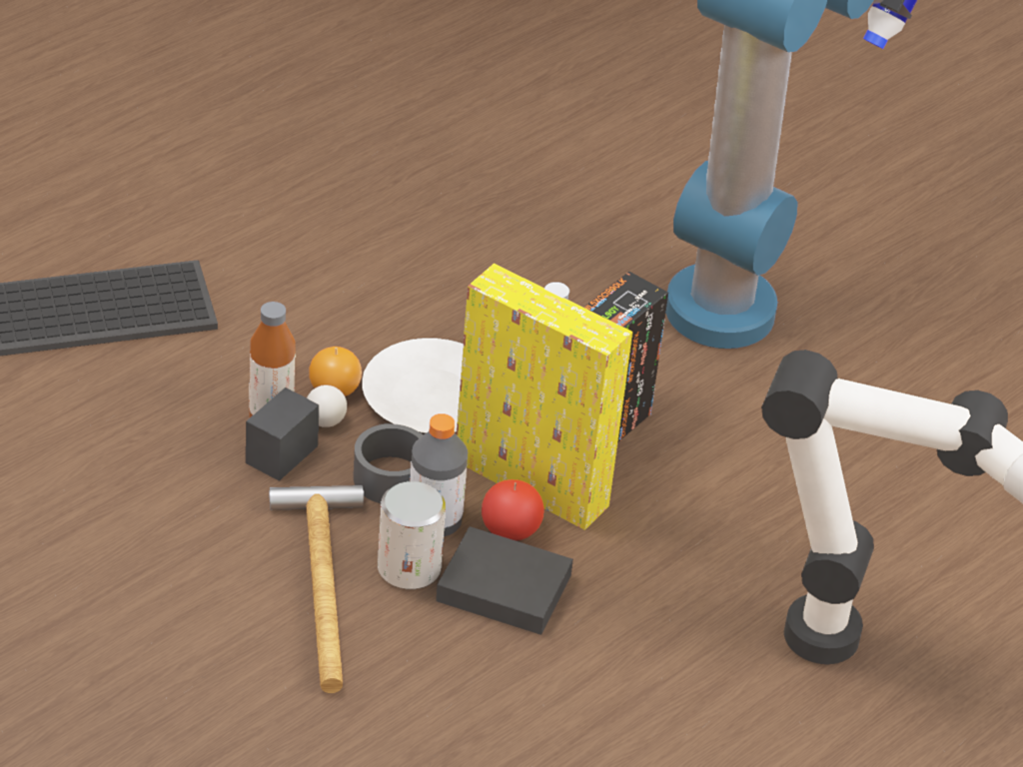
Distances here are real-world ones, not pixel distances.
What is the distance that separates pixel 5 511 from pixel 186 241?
0.551 meters

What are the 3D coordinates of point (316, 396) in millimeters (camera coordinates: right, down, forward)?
(-239, 16, 3345)

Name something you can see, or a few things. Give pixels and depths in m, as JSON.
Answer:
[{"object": "keyboard", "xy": [104, 308], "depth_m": 3.485}, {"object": "hammer", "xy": [322, 565], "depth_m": 3.160}]

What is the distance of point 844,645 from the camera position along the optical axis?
3.118 metres

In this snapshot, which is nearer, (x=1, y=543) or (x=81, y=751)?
(x=81, y=751)

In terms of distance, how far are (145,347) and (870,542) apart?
0.973 m

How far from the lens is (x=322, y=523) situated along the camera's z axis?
126.45 inches

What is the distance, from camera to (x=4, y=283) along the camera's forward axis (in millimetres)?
3512

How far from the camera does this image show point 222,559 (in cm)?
319.1

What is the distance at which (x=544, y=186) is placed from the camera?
377.2 cm

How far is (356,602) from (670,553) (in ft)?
1.262

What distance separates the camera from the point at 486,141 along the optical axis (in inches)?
151.14

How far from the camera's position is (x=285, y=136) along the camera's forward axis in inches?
150.14

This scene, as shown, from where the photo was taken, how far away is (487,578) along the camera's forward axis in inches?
124.36

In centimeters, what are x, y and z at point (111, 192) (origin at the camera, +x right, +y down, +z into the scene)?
(-54.0, -25.8, 369.1)

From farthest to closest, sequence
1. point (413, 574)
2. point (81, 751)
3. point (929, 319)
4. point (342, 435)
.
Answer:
point (929, 319), point (342, 435), point (413, 574), point (81, 751)

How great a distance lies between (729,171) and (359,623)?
0.741 meters

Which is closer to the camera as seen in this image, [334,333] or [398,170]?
[334,333]
